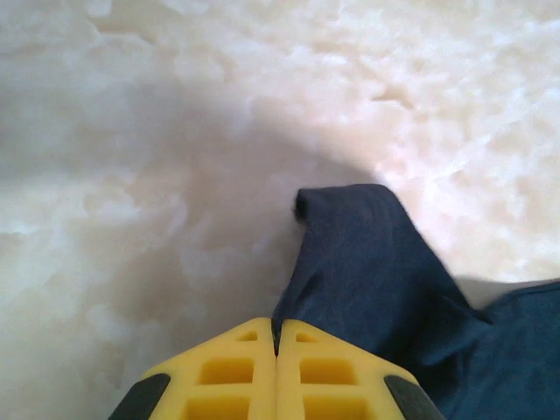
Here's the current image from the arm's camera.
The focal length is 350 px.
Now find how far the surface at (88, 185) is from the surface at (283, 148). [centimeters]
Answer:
approx. 10.3 cm
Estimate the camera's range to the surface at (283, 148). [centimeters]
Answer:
approx. 19.4 cm
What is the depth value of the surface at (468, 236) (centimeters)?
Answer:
approx. 21.4 cm
